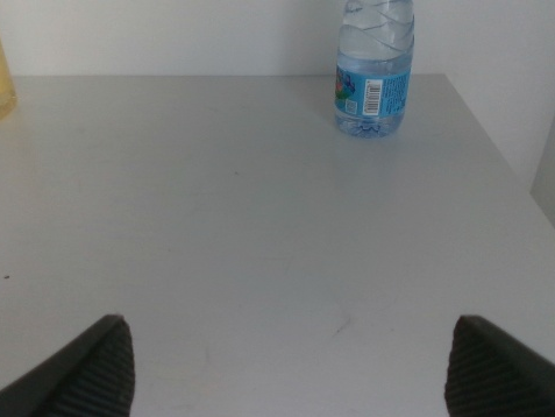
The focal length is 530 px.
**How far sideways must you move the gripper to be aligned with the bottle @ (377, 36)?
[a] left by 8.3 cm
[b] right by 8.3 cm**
b

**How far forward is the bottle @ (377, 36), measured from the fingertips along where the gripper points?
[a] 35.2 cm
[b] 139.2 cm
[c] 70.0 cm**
a

